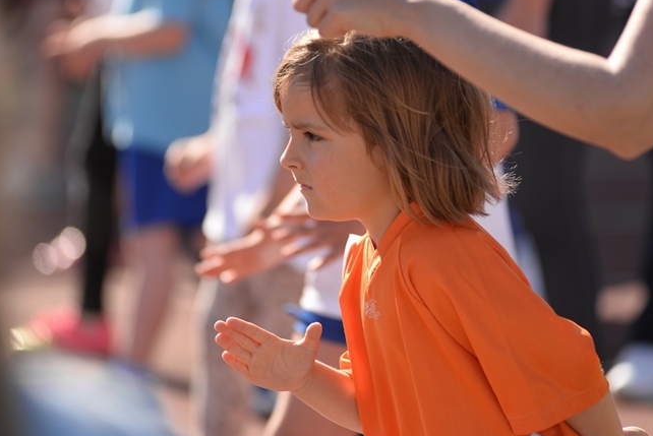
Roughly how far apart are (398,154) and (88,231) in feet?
22.3

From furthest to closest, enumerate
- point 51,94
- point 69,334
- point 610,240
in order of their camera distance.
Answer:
point 51,94
point 610,240
point 69,334

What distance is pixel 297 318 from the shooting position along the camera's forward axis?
16.2 feet

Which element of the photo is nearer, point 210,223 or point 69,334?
point 210,223

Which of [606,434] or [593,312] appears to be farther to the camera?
[593,312]

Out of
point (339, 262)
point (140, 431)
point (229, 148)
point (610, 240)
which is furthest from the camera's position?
point (610, 240)

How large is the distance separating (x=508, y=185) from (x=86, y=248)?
6.46 m

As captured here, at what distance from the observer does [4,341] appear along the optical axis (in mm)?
1870

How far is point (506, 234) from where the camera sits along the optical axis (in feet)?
14.0

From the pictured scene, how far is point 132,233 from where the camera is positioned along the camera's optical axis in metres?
8.54

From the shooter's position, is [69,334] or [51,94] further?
[51,94]

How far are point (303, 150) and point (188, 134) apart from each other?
4609mm

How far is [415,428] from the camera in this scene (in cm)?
336

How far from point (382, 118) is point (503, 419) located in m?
0.55

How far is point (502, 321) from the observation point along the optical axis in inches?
122

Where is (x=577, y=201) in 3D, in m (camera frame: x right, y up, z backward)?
(0.85, 0.06, -6.90)

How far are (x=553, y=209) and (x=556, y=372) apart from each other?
3.76 meters

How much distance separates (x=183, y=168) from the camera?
20.7 ft

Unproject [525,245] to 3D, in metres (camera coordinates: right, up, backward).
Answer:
(0.76, -0.10, -7.76)

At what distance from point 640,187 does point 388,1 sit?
13760 mm

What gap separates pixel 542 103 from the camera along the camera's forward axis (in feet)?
10.2

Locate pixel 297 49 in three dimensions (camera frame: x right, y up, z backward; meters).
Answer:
(-0.05, 0.30, -3.62)

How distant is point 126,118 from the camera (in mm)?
8206
